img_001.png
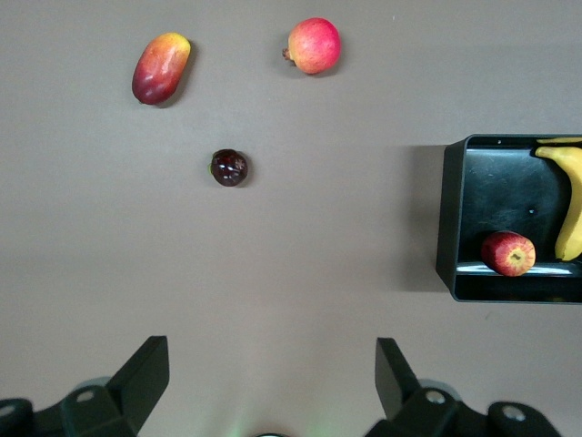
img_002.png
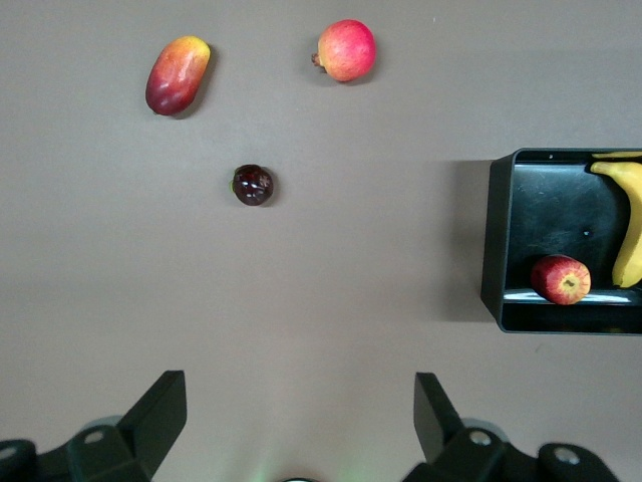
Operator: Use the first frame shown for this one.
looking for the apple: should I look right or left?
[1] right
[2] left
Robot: [1]
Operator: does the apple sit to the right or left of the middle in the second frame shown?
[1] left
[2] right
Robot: [2]
